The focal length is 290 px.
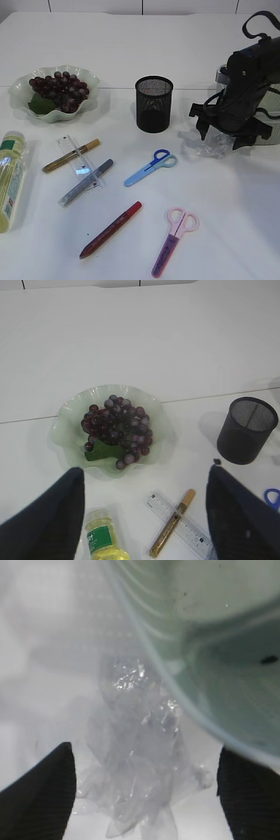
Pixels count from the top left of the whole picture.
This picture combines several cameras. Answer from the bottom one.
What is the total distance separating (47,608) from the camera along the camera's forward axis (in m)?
0.15

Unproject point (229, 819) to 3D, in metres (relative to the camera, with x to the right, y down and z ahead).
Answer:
(0.033, 0.045, 0.109)

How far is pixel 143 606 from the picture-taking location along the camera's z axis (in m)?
0.15

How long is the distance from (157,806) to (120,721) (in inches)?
1.89

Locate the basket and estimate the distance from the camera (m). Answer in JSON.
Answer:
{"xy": [239, 666], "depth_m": 0.139}

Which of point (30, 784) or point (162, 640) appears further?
point (162, 640)

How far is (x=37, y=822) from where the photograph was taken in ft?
0.27

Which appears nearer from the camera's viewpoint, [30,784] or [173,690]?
[30,784]

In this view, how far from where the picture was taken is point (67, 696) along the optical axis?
0.511ft

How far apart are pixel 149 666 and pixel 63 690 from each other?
49 millimetres

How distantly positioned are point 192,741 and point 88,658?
2.75 inches

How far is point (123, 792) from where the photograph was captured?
0.15 m

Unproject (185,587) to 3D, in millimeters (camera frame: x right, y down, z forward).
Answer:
(22, -56, 140)

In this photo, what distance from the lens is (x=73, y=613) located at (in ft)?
0.50

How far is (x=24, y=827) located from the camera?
0.245 feet

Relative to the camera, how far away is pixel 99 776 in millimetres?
156
